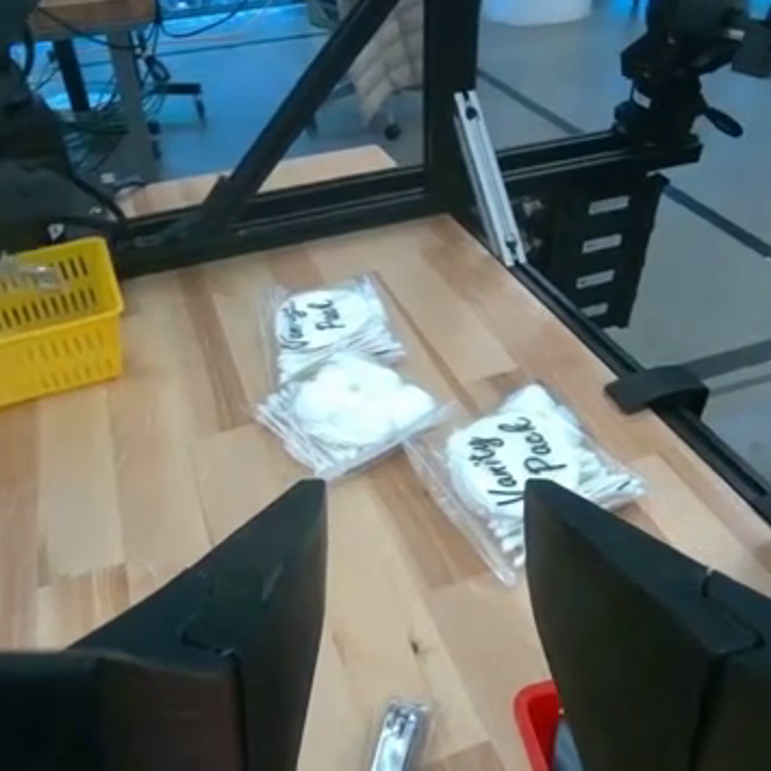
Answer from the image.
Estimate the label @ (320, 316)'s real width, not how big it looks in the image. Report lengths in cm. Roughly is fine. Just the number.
6
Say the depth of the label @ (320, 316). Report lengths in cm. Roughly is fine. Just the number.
48
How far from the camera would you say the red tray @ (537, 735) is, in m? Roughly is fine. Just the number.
0.23
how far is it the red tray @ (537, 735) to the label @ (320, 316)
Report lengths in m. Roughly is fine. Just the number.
0.31
